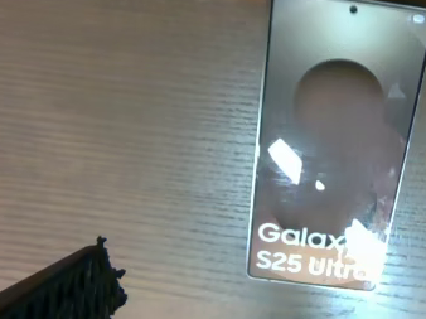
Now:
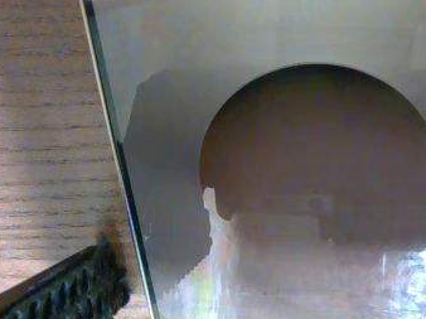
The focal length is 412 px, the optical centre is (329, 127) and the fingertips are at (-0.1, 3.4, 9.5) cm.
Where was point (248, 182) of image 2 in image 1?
[310, 102]
